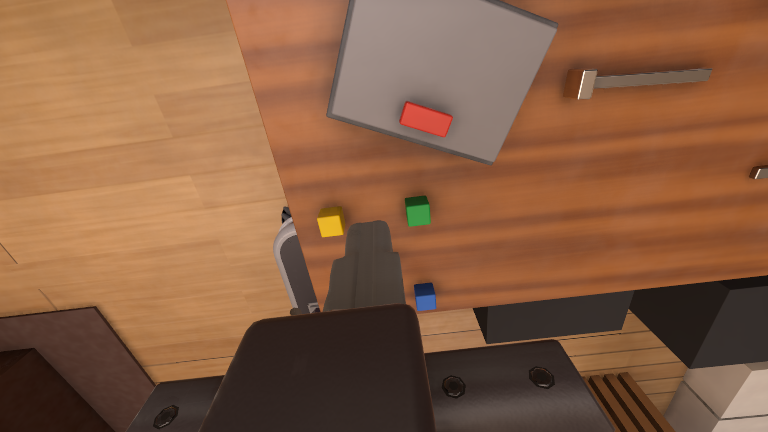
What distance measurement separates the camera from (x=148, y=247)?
1263mm

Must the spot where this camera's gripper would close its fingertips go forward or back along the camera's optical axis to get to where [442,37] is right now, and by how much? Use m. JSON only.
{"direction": "forward", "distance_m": 0.068}

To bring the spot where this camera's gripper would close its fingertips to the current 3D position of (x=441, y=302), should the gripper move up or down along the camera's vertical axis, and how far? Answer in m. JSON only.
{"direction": "down", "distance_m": 0.108}

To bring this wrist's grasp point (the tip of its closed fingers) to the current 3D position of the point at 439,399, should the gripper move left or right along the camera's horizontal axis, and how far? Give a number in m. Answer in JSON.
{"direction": "right", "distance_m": 0.017}

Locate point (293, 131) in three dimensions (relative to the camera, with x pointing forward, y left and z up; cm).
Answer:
(31.6, 9.5, 8.8)

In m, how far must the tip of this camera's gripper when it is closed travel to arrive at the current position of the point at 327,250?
0.238

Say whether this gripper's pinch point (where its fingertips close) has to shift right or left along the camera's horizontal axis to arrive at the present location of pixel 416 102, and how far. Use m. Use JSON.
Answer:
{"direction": "right", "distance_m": 0.033}

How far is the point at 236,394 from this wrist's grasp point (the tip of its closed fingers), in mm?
116

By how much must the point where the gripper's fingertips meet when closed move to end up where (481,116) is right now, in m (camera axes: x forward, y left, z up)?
(0.095, -0.088, 0.098)

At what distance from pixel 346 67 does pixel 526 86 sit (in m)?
0.144

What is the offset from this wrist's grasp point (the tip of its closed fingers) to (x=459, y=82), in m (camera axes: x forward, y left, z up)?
(0.083, -0.066, 0.121)

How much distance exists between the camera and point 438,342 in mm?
1565

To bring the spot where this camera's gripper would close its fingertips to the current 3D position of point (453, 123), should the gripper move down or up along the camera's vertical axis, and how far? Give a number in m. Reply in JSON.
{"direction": "up", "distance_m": 0.093}

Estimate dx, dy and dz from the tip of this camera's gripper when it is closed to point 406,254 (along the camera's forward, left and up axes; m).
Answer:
(0.233, -0.035, -0.035)

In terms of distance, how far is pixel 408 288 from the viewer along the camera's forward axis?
1.366ft

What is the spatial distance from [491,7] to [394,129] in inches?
4.33

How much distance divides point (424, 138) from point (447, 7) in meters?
0.094

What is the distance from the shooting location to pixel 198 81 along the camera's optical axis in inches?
38.56

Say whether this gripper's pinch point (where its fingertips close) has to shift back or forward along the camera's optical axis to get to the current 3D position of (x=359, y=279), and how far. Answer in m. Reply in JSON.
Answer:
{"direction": "back", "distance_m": 0.046}

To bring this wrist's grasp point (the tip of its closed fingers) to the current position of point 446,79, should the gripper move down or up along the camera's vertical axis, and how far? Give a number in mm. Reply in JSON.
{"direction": "up", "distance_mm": 123}
